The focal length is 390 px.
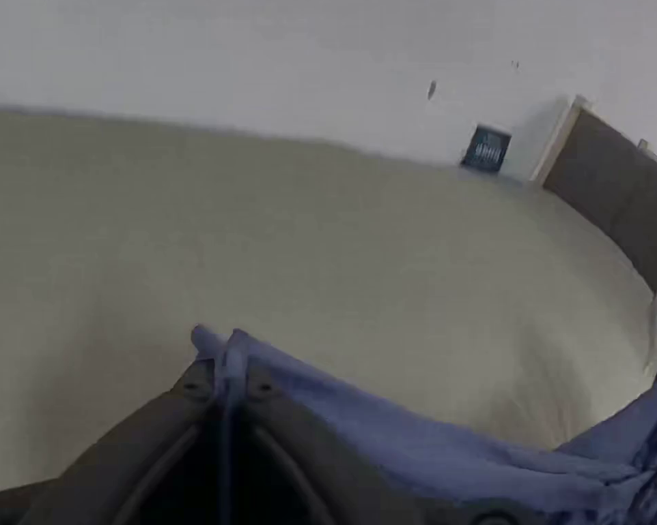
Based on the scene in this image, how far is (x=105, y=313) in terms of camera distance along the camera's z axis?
0.37 m

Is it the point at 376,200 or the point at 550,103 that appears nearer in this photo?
the point at 376,200

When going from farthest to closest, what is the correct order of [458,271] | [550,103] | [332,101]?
1. [550,103]
2. [332,101]
3. [458,271]

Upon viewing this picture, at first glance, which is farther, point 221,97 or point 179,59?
point 221,97

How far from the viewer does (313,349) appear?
1.463 feet

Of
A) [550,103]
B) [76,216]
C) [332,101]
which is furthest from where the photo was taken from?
[550,103]

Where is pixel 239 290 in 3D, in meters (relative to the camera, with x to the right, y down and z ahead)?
(-0.108, 0.036, 0.469)

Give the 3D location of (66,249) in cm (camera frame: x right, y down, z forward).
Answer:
(-31.8, -0.7, 40.1)

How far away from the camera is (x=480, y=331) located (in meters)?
0.57

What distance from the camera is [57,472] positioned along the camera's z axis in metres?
0.24

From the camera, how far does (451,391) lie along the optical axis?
471mm

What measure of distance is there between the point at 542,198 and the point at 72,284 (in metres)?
1.30

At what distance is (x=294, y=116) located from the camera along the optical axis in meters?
0.89

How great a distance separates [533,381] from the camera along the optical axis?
0.53 m

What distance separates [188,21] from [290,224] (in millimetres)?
485

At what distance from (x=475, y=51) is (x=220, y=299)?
0.95m

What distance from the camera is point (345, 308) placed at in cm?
51.5

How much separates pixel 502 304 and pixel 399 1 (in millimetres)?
692

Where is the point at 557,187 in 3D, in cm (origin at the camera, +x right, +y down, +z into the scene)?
(81.0, -22.1, 121.2)

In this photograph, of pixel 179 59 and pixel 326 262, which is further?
pixel 179 59

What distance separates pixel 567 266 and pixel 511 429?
558mm

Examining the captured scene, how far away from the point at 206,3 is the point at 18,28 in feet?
1.36

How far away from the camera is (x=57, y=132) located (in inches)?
22.86
